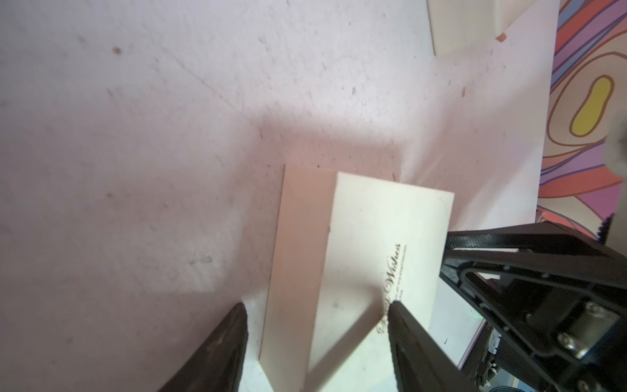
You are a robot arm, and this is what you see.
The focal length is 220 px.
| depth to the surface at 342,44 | 10.3 centimetres |
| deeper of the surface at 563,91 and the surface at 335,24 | The surface at 563,91 |
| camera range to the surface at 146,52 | 6.5 centimetres |
